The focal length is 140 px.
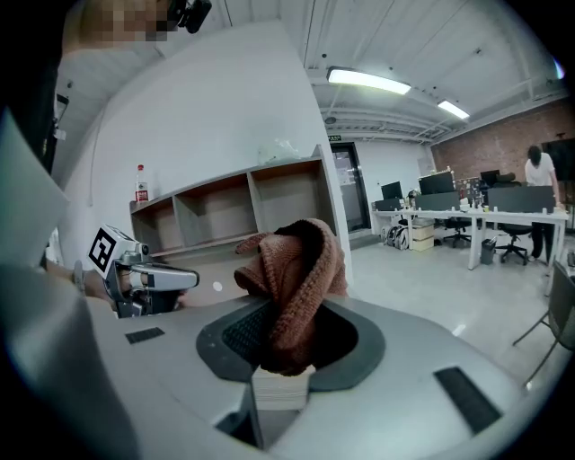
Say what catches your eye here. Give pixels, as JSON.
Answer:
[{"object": "cloth", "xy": [296, 270]}]

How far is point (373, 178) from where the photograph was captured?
10.404 feet

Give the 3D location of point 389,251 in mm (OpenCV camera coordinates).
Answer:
(2004, 497, 2374)

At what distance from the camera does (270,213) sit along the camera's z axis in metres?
0.573

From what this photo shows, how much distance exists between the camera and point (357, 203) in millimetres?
3279

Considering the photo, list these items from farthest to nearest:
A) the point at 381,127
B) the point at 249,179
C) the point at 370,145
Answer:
1. the point at 370,145
2. the point at 381,127
3. the point at 249,179

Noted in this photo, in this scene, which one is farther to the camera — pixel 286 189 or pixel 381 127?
pixel 381 127

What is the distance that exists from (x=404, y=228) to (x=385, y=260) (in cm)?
86.7

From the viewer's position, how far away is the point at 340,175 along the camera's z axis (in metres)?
3.255

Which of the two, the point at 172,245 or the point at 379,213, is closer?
the point at 172,245

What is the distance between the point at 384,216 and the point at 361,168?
1.381 meters

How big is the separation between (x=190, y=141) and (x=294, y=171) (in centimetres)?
57.2

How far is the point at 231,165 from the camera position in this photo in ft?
1.823

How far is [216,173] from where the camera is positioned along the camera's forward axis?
0.556 m

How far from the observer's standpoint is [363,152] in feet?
10.284

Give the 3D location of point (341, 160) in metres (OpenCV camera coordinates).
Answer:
(1.345, -1.728, 3.222)

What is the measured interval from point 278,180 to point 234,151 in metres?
0.251

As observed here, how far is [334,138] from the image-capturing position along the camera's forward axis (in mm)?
2794
